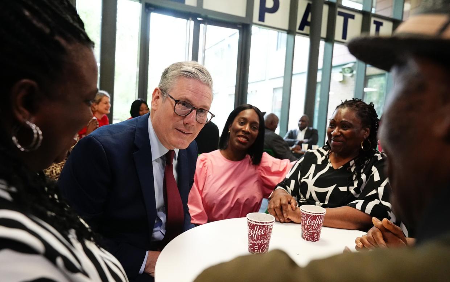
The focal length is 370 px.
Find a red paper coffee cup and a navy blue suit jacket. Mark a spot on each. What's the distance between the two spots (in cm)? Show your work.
Red paper coffee cup: at (259, 232), depth ≈ 100.4 cm
Navy blue suit jacket: at (121, 188), depth ≈ 117.4 cm
Offset across the image ≈ 43.5 cm
Depth offset = 117.4 - 100.4 = 17.0 cm
Straight-line distance = √(offset across the image² + depth offset²) = √(43.5² + 17.0²) = 46.7 cm
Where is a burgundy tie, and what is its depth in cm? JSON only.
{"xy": [172, 201], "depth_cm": 127.8}
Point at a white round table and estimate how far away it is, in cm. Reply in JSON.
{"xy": [235, 244], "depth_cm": 109.3}
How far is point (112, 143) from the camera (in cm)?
118.3
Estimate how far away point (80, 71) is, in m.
0.700
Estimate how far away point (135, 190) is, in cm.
119.3
